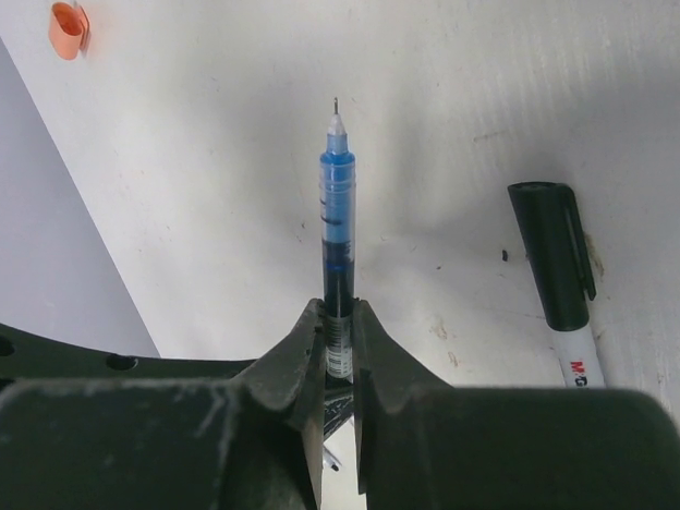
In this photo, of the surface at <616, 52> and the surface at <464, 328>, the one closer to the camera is the surface at <616, 52>.
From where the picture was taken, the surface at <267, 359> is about 9.2 cm away.
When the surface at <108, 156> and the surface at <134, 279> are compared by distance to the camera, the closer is the surface at <108, 156>.
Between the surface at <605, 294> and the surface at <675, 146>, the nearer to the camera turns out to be the surface at <675, 146>.
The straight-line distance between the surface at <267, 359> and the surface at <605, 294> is 9.0 cm.
